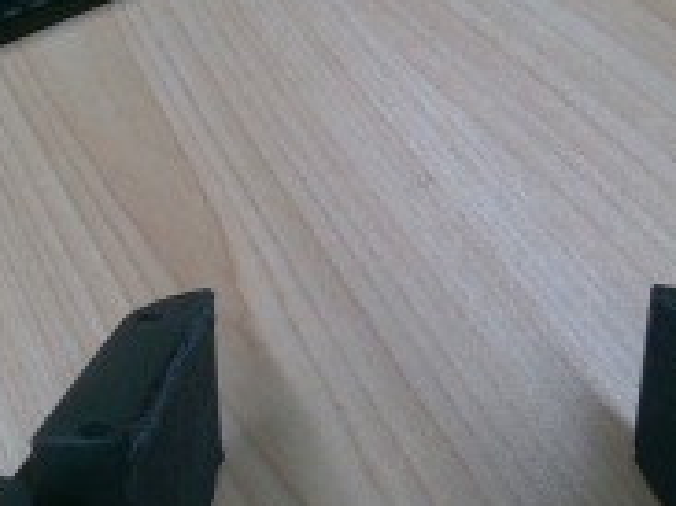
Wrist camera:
From where the picture was taken, the spot at [411, 60] is about six inches away.
Of the spot at [171, 9] and the spot at [31, 374], the camera is closer to the spot at [31, 374].
Seen from the camera, the spot at [308, 175] lies at a depth of five inches.
In this image, the depth of the spot at [596, 363] is roughly four inches.
The spot at [408, 83] has a depth from the camera of six inches.
The estimated depth of the spot at [441, 160] from the camera is five inches.
The actual distance between the spot at [31, 374] and the spot at [408, 83] is close to three inches.
The distance from the spot at [171, 9] to the spot at [308, 175] is two inches.
